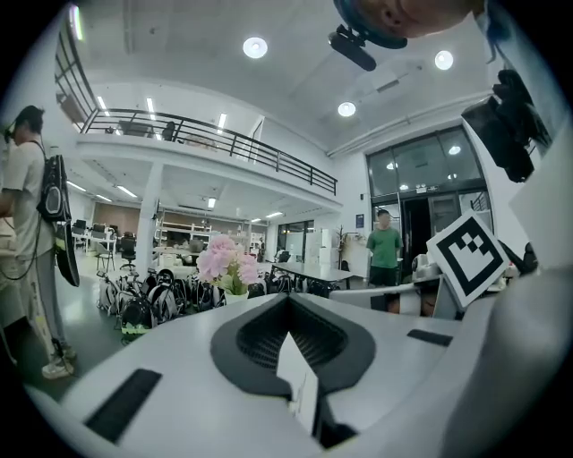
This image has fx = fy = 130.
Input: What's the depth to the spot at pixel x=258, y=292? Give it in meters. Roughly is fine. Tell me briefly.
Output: About 1.9 m from the camera.
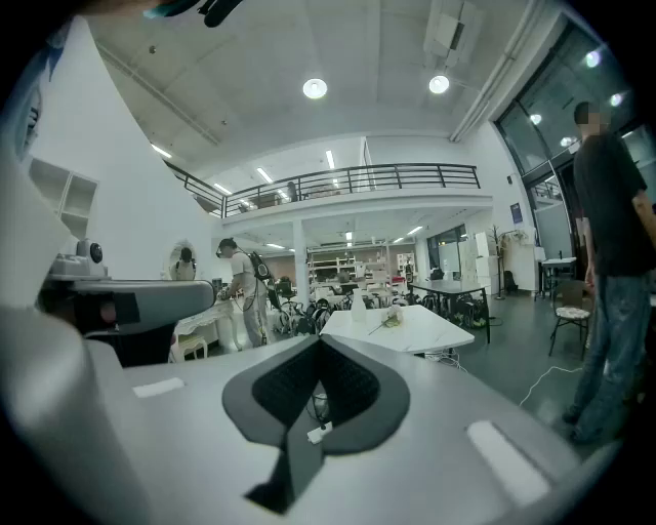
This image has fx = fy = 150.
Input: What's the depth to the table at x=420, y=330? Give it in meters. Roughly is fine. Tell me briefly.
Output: About 0.7 m from the camera.
